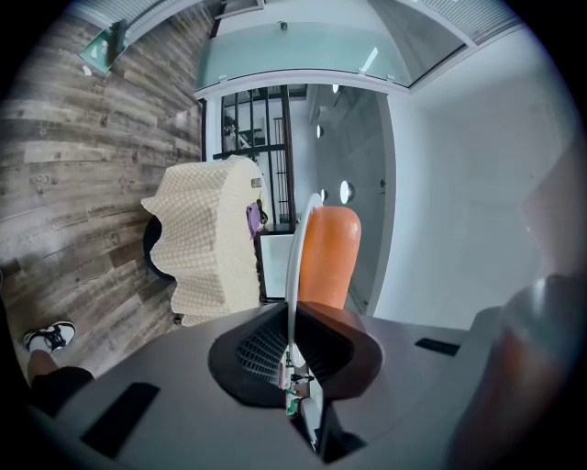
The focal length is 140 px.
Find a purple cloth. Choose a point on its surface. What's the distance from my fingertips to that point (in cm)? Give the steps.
Where the fingertips would meet: pixel (302, 298), depth: about 11.0 cm
Purple cloth: pixel (253, 216), depth: about 65.7 cm
Ahead = object depth - fingertip depth = 65.7 - 11.0 = 54.7 cm
Right of the fingertips: about -19.9 cm
Down from the fingertips: about -14.3 cm
Straight-line distance = sqrt(ahead^2 + right^2 + down^2) = sqrt(54.7^2 + (-19.9)^2 + (-14.3)^2) = 59.9 cm
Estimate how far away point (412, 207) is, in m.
1.318
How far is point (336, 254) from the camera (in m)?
0.104
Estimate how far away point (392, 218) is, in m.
1.367
